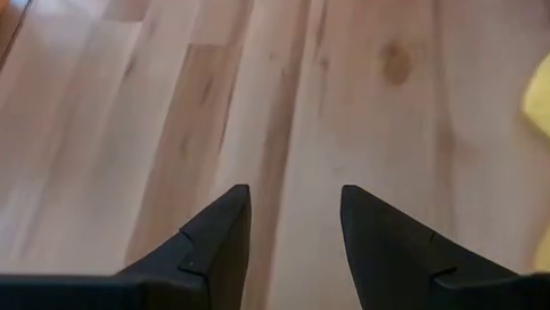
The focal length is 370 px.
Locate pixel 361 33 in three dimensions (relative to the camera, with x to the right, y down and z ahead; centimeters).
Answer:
(6.2, -8.8, 26.4)

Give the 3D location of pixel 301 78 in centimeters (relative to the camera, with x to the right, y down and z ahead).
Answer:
(1.8, -5.4, 25.6)

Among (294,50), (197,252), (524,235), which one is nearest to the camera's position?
(197,252)

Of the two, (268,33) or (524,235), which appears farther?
(268,33)

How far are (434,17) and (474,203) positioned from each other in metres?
0.136

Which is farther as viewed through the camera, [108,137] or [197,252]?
[108,137]

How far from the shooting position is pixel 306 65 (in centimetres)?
25.9

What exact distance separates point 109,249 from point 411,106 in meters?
0.210

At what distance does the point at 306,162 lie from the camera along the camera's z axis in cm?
23.3

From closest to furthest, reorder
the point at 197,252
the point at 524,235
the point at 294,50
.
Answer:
the point at 197,252 < the point at 524,235 < the point at 294,50

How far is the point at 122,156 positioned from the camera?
0.811 ft

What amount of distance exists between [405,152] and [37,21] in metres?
0.313

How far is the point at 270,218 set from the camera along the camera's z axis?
0.729 feet

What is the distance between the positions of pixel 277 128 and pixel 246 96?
0.033 metres

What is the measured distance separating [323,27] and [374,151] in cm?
10.2

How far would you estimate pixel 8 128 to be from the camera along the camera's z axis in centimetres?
26.5

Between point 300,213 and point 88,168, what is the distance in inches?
5.74

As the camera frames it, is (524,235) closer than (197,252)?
No

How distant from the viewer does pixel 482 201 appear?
213 mm

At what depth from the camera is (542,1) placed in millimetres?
258

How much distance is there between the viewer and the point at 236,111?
251 mm

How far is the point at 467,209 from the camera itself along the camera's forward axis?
0.697ft

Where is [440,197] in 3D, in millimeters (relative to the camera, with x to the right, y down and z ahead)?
(96, 25, 216)
